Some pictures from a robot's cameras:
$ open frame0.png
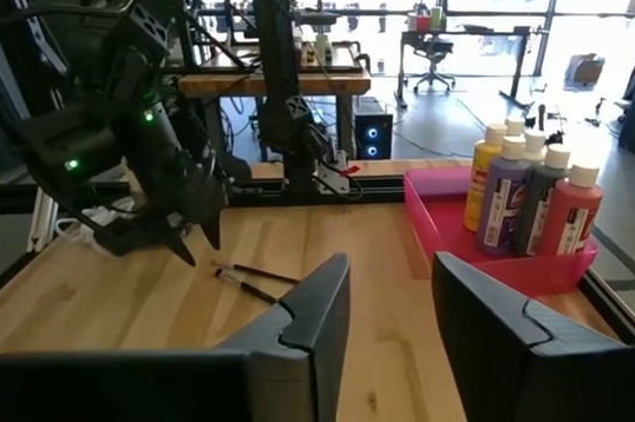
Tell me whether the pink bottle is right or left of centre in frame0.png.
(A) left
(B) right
B
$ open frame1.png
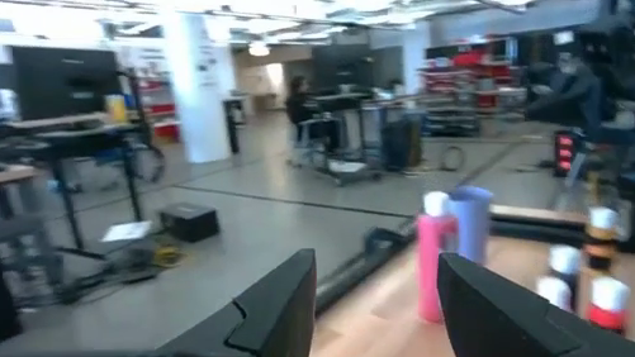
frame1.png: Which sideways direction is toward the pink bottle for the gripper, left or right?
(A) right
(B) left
A
